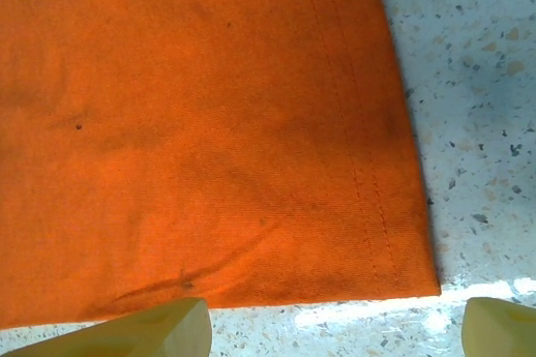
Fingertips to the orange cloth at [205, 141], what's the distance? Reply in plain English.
From the fingertips, the distance to the orange cloth at [205, 141] comes to 9.1 cm.
